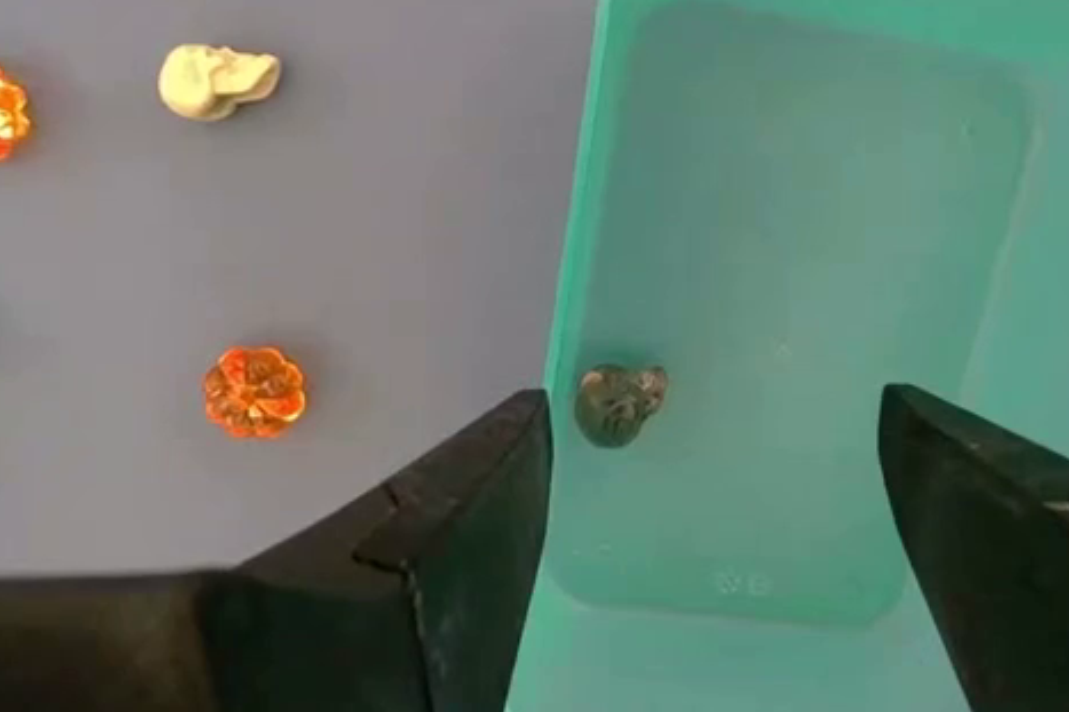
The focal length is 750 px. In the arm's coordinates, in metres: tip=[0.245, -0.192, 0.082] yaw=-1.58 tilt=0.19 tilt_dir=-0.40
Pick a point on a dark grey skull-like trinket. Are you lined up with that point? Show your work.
Dark grey skull-like trinket: at (616, 401)
Going straight down, the gripper lands at: (657, 318)
Offset right in the picture ≈ -0.011 m
Offset up in the picture ≈ -0.021 m
Picture right, in the arm's axes = (cos(yaw), sin(yaw)) = (cos(-1.58), sin(-1.58)) = (-0.009, -1.000)
Picture up, in the arm's axes = (-sin(yaw), cos(yaw)) = (1.000, -0.009)
Move = offset right × picture right + offset up × picture up = -0.011 × (-0.009, -1.000) + (-0.021) × (1.000, -0.009) = (-0.021, 0.011) m
New position = tip + move = (0.245, -0.192) + (-0.021, 0.011) = (0.224, -0.181) m
Length of the move = √((-0.021)² + 0.011²) = 0.024 m
Lined up (within 0.02 m)? 0.024 ≥ 0.02, so no
